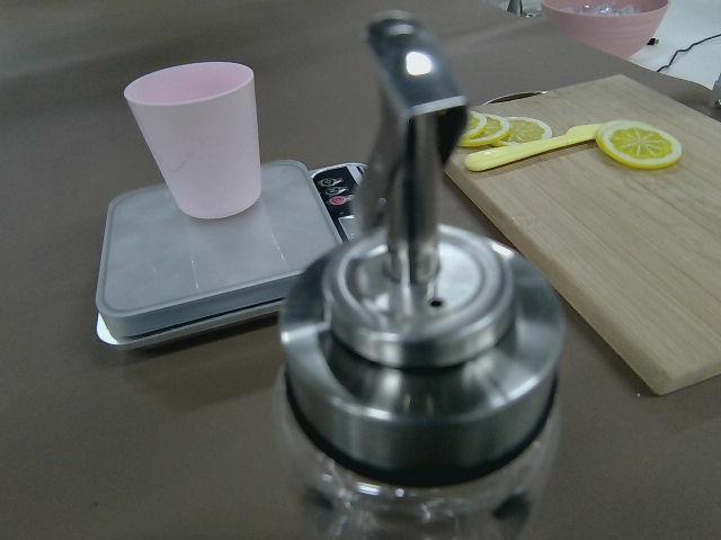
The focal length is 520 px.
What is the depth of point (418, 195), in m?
0.114
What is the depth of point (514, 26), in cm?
74.6
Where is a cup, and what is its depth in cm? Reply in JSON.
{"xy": [194, 109], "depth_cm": 28.8}
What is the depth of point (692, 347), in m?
0.267
